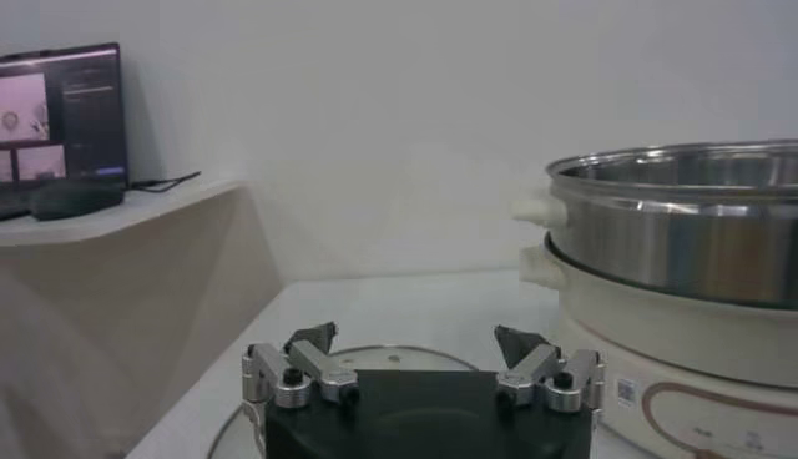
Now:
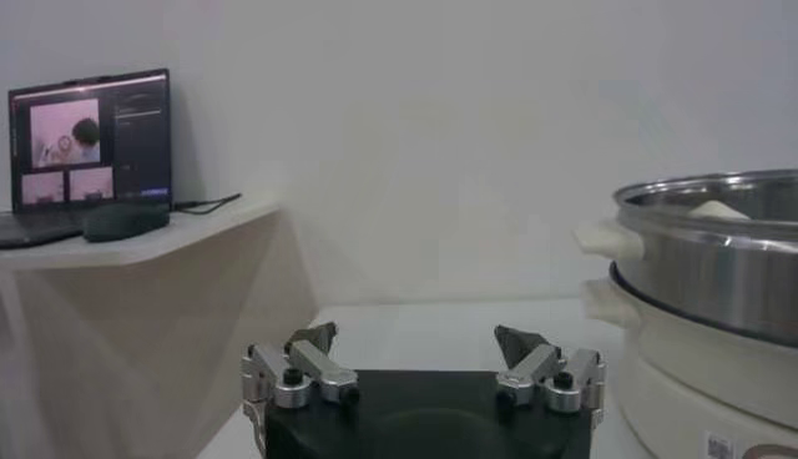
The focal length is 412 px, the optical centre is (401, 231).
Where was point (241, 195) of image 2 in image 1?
[200, 173]
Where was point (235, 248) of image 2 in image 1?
[196, 227]
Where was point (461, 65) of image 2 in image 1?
[417, 42]
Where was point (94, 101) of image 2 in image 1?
[39, 76]
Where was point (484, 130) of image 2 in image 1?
[440, 106]
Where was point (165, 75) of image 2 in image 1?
[115, 49]
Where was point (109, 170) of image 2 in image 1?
[59, 148]
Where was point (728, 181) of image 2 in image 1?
[649, 154]
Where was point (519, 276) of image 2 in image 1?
[475, 248]
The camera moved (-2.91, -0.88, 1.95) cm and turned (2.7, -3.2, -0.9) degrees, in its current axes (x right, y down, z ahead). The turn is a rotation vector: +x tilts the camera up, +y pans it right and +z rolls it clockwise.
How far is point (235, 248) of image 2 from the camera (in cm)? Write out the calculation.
Same point in image 1: (196, 227)
Lens distortion: small
Corrected for the turn = (196, 227) rotated by (-2.7, 3.2, 0.9) degrees = (224, 243)
Parallax in x = 224 - 235 = -11 px
Pixels from centre = 224 - 401 = -177 px
Depth = (focal length * move right - pixels from centre * move ahead) / parallax = (412 * (-2.91) - (-177) * 1.95) / (-11) = (-1198.92 - (-345.15)) / (-11) = -853.77 / (-11) = 77.6 cm
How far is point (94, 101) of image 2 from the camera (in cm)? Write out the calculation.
Same point in image 1: (39, 76)
Lens distortion: small
Corrected for the turn = (39, 76) rotated by (-2.7, 3.2, 0.9) degrees = (85, 99)
Parallax in x = 85 - 94 = -9 px, too small to triangulate
Depth ~ 73.9 cm
